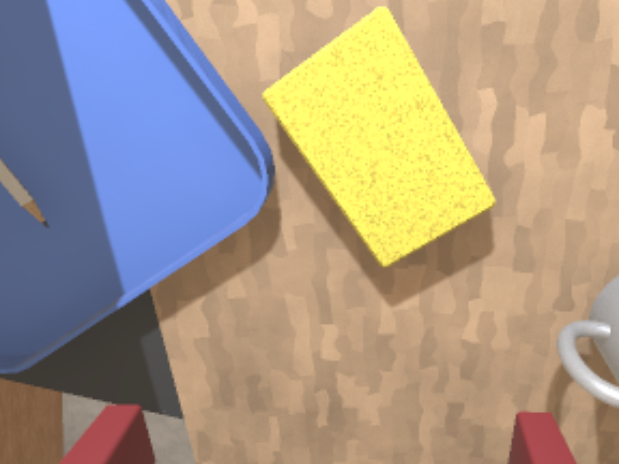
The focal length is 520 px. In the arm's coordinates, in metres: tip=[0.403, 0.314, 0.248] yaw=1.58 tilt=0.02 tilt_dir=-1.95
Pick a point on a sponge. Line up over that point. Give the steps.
Sponge: at (381, 140)
Spot straight below the gripper: (374, 166)
Offset right in the image ≈ 0.004 m
Offset up in the image ≈ 0.013 m
Image right, in the arm's axes = (cos(yaw), sin(yaw)) = (cos(1.58), sin(1.58)) = (-0.009, 1.000)
Image up, in the arm's axes = (-sin(yaw), cos(yaw)) = (-1.000, -0.009)
Move = offset right × image right + offset up × image up = 0.004 × (-0.009, 1.000) + 0.013 × (-1.000, -0.009) = (-0.013, 0.004) m
New position = tip + move = (0.403, 0.314) + (-0.013, 0.004) = (0.390, 0.318) m
Distance to move = √((-0.013)² + 0.004²) = 0.014 m
Lined up to begin with (within 0.02 m)? 0.014 < 0.02, so yes
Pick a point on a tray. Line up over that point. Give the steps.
Tray: at (33, 97)
Spot straight below the gripper: (374, 166)
Offset right in the image ≈ -0.187 m
Offset up in the image ≈ 0.029 m
Image right, in the arm's axes = (cos(yaw), sin(yaw)) = (cos(1.58), sin(1.58)) = (-0.009, 1.000)
Image up, in the arm's axes = (-sin(yaw), cos(yaw)) = (-1.000, -0.009)
Move = offset right × image right + offset up × image up = -0.187 × (-0.009, 1.000) + 0.029 × (-1.000, -0.009) = (-0.027, -0.187) m
New position = tip + move = (0.403, 0.314) + (-0.027, -0.187) = (0.376, 0.127) m
Distance to move = √((-0.027)² + (-0.187)²) = 0.189 m
Lined up to begin with (within 0.02 m)? 0.189 ≥ 0.02, so no
